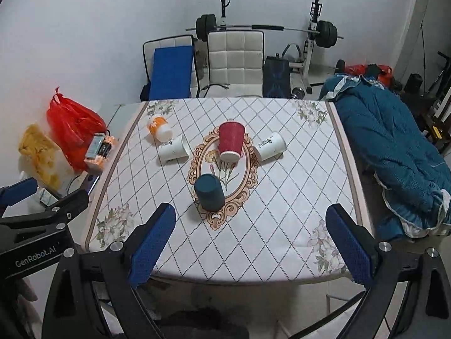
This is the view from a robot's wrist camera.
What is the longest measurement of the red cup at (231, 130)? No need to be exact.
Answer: roughly 5 in
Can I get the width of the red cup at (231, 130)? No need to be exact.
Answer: roughly 3 in
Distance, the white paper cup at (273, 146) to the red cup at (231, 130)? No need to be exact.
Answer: roughly 5 in
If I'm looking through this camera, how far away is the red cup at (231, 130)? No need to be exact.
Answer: roughly 24 in
